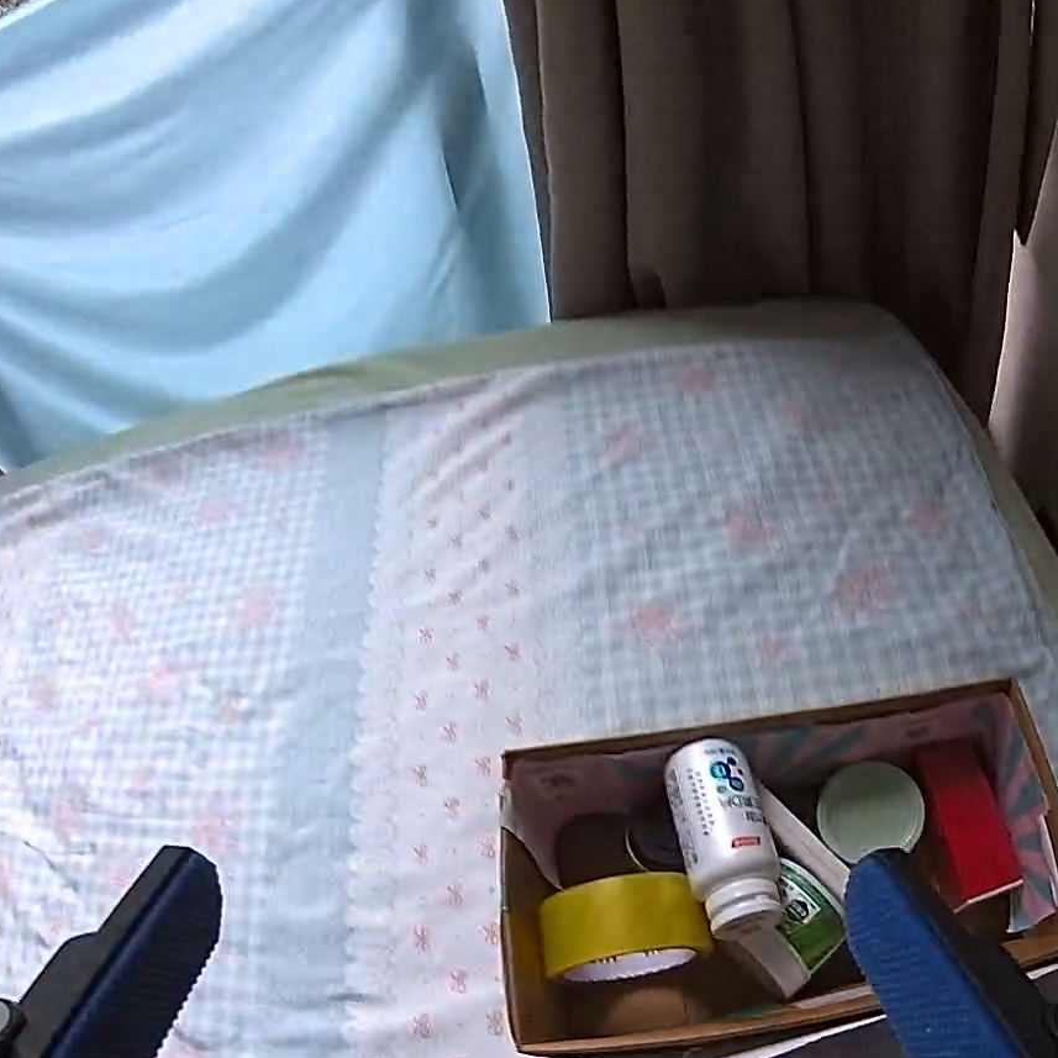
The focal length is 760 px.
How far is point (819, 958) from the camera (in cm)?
37.8
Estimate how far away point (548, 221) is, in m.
0.774
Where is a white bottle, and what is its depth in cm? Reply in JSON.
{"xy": [722, 819], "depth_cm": 38.5}
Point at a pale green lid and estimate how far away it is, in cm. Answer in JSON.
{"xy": [867, 806], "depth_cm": 42.5}
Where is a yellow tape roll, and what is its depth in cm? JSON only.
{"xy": [620, 920], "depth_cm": 37.8}
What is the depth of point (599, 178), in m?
0.710
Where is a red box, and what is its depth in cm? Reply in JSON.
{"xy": [968, 831], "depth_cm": 39.9}
